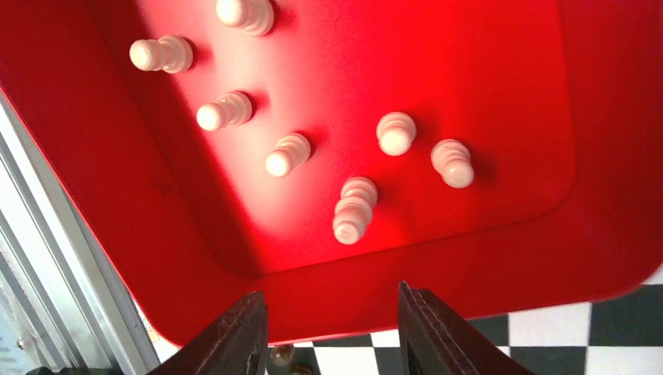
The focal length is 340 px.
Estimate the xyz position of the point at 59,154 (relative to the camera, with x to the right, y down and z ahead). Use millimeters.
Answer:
(-99, -13, 121)

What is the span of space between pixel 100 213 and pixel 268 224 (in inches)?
2.91

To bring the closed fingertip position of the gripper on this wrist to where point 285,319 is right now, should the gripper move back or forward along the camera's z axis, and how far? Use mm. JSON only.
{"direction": "forward", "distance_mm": 49}

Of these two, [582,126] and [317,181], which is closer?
[582,126]

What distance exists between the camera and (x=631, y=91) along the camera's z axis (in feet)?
0.308

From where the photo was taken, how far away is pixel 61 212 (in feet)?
0.663

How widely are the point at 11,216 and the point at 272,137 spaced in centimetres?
18.3

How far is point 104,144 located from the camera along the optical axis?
0.459 feet

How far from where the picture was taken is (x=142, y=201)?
152 mm

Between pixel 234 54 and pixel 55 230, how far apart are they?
16.6cm

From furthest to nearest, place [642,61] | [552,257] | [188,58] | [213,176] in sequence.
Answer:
[213,176] → [188,58] → [552,257] → [642,61]

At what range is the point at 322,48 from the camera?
0.140 metres

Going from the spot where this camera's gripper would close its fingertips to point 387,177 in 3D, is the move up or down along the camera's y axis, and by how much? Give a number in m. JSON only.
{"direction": "up", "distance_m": 0.040}

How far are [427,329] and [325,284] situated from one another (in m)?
0.092

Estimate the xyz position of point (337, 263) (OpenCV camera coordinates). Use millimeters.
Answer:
(2, 38, 173)

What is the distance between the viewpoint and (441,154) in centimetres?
13.7

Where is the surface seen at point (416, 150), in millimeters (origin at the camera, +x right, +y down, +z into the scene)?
(37, -18, 148)

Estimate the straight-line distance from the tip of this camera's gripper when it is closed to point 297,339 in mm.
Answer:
45

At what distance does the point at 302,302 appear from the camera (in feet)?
0.500

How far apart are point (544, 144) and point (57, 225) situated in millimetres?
268

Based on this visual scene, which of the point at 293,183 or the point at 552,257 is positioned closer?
the point at 552,257

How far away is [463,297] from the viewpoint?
0.397 feet

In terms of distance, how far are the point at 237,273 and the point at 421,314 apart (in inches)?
5.41

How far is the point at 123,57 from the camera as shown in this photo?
15.6 cm

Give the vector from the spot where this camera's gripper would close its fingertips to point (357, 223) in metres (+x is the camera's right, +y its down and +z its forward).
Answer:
(0.007, -0.022, 0.029)

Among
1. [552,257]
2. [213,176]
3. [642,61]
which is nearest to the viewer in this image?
[642,61]
